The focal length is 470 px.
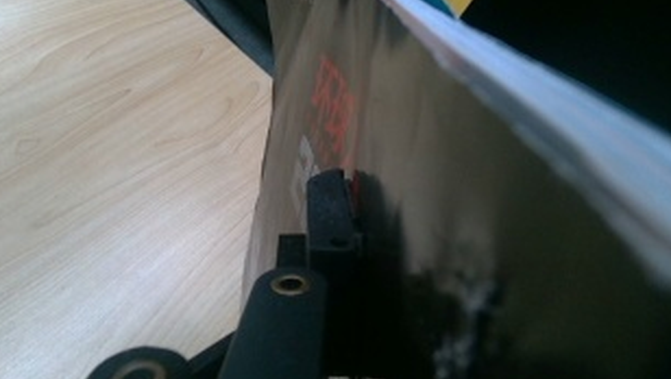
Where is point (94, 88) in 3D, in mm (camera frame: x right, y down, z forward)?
(-208, -87, 393)

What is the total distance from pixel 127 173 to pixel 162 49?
14.9 cm

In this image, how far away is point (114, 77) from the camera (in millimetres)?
408

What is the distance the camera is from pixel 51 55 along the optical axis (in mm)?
389

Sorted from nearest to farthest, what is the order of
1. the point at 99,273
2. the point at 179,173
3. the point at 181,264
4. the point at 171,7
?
the point at 99,273 < the point at 181,264 < the point at 179,173 < the point at 171,7

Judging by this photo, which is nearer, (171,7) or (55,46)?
(55,46)

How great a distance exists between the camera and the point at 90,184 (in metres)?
0.350

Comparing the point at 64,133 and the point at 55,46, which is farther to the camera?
the point at 55,46

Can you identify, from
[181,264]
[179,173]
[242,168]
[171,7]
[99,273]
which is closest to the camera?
[99,273]

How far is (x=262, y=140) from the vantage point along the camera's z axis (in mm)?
453

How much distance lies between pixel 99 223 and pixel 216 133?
0.448ft

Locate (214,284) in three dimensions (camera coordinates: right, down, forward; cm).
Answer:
(-9.3, 7.3, 35.8)

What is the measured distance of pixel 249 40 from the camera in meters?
1.469

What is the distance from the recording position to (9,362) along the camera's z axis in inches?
10.69

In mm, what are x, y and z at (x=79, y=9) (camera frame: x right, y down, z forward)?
(-242, -169, 427)

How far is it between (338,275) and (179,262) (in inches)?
11.69

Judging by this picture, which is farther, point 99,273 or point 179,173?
point 179,173

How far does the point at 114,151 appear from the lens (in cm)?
37.3

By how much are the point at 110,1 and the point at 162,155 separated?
18.4 cm

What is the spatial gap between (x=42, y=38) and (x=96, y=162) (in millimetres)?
133

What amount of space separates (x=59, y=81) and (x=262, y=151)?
183 millimetres

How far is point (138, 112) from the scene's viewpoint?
403 millimetres

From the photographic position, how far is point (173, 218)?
0.368 m
